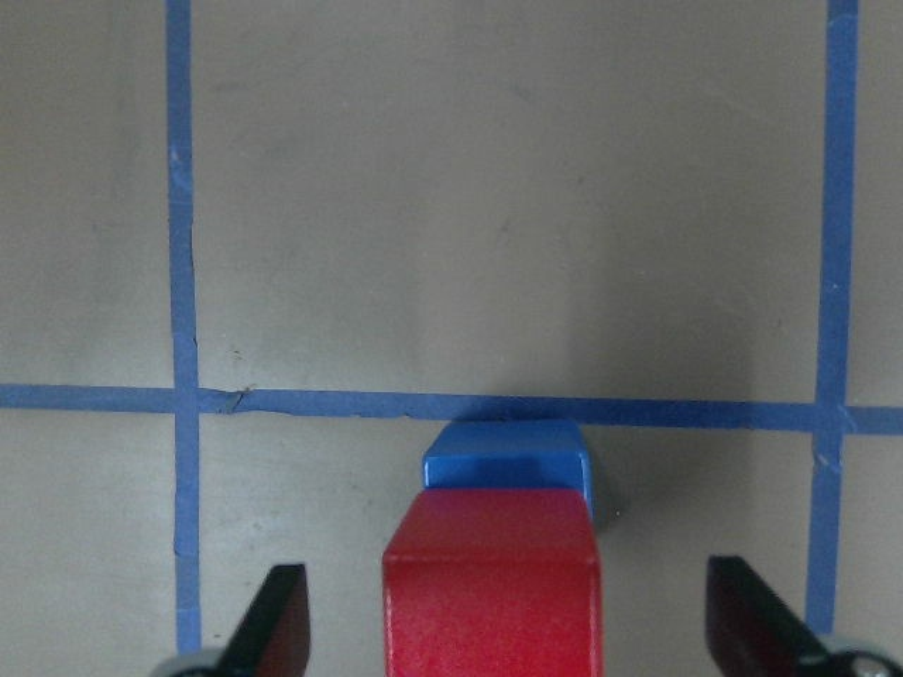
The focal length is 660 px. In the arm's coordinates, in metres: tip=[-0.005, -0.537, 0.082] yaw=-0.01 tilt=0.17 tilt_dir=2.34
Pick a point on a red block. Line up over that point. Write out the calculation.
Red block: at (494, 578)
Spot straight below the gripper: (502, 574)
Offset right in the picture ≈ -0.001 m
Offset up in the picture ≈ 0.002 m
Picture right, in the arm's axes = (cos(yaw), sin(yaw)) = (cos(-0.01), sin(-0.01)) = (1.000, -0.010)
Picture up, in the arm's axes = (-sin(yaw), cos(yaw)) = (0.010, 1.000)
Move = offset right × picture right + offset up × picture up = -0.001 × (1.000, -0.010) + 0.002 × (0.010, 1.000) = (-0.001, 0.002) m
Target = tip + move = (-0.005, -0.537) + (-0.001, 0.002) = (-0.006, -0.535) m
Distance to move = √((-0.001)² + 0.002²) = 0.002 m
Already lined up (within 0.02 m)? 0.002 < 0.02, so yes
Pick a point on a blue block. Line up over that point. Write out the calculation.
Blue block: at (512, 454)
Spot straight below the gripper: (502, 574)
Offset right in the picture ≈ 0.002 m
Offset up in the picture ≈ 0.023 m
Picture right, in the arm's axes = (cos(yaw), sin(yaw)) = (cos(-0.01), sin(-0.01)) = (1.000, -0.010)
Picture up, in the arm's axes = (-sin(yaw), cos(yaw)) = (0.010, 1.000)
Move = offset right × picture right + offset up × picture up = 0.002 × (1.000, -0.010) + 0.023 × (0.010, 1.000) = (0.002, 0.023) m
Target = tip + move = (-0.005, -0.537) + (0.002, 0.023) = (-0.003, -0.514) m
Distance to move = √(0.002² + 0.023²) = 0.023 m
Already lined up (within 0.02 m)? 0.023 ≥ 0.02, so no
